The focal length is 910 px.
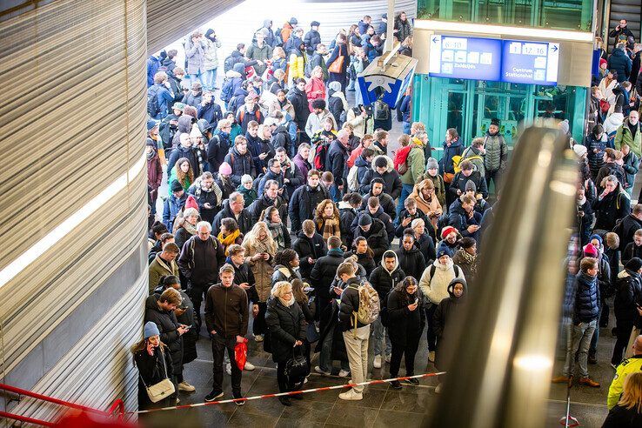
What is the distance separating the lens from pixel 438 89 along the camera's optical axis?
20.4 metres

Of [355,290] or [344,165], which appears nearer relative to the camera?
[355,290]

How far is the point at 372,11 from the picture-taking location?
30156mm

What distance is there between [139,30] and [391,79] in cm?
745

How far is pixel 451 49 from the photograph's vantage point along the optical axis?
19797 mm

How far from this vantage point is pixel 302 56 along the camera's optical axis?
2527 cm

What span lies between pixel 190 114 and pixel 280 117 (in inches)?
75.6

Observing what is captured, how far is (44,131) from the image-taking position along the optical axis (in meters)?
7.28

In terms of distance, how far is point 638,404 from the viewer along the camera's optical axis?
809cm

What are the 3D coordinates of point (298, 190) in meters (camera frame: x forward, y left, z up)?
(15.20, 0.37, 0.39)

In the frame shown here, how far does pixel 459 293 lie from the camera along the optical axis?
10.6m

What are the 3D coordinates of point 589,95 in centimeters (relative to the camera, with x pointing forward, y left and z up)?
(2030, -599, 265)

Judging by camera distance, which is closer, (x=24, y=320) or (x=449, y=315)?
(x=24, y=320)

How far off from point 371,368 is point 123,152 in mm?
4651

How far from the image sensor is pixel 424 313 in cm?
1230

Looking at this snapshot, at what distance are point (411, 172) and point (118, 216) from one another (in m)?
8.52

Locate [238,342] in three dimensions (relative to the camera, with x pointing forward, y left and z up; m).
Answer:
(10.74, 0.97, -1.52)

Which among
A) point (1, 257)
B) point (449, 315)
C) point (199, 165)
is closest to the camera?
point (1, 257)

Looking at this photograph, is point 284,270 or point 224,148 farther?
point 224,148

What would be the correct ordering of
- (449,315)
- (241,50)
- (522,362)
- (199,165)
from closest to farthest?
(522,362), (449,315), (199,165), (241,50)

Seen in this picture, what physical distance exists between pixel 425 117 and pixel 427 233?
25.2ft

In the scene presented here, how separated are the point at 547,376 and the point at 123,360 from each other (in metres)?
8.18

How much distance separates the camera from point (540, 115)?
65.9 ft
